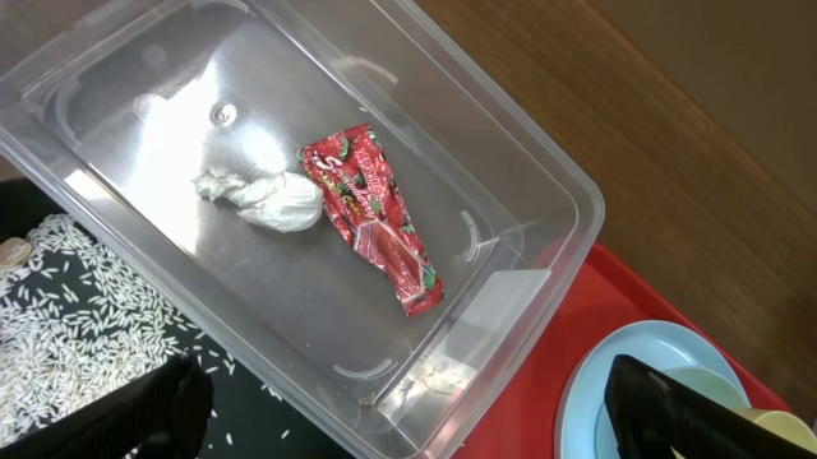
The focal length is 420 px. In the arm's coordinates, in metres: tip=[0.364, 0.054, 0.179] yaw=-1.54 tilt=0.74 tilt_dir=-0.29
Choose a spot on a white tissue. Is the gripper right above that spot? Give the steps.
White tissue: pixel (278, 202)
Where the gripper would land: (328, 345)
Offset right in the image ≈ -0.036 m
Offset up in the image ≈ 0.083 m
Image right, in the arm's axes = (cos(yaw), sin(yaw)) = (cos(-1.54), sin(-1.54)) = (0.031, -1.000)
Image up, in the arm's axes = (-sin(yaw), cos(yaw)) = (1.000, 0.031)
Move = offset right * image right + offset up * image up = -0.036 * (0.031, -1.000) + 0.083 * (1.000, 0.031) = (0.082, 0.039) m
Target = tip + move = (0.364, 0.054) + (0.082, 0.039) = (0.446, 0.093) m
Distance to move = sqrt(0.082^2 + 0.039^2) = 0.091 m
Lined up (within 0.02 m)? 0.091 >= 0.02, so no
